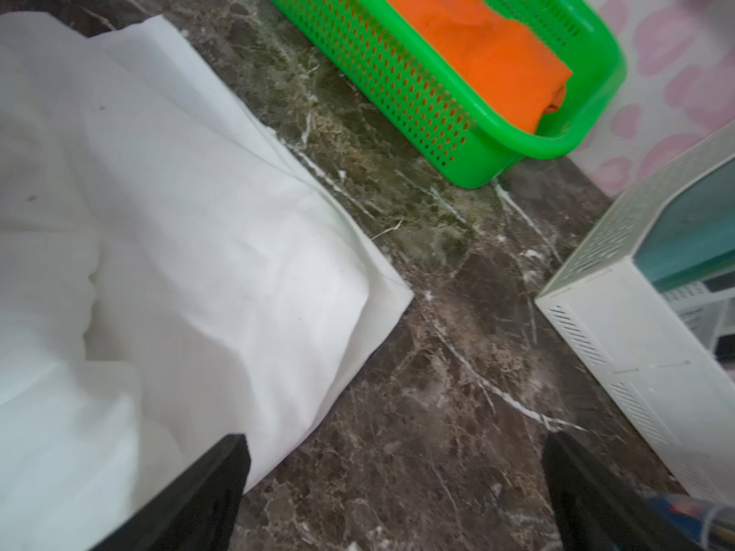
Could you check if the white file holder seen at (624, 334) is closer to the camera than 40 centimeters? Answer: Yes.
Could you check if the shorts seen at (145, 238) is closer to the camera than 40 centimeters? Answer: Yes.
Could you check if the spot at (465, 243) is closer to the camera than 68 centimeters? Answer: Yes.
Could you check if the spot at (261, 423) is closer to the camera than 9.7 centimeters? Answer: No.
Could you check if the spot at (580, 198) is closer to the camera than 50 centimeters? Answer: Yes.
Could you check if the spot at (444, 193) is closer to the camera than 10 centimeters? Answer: No.
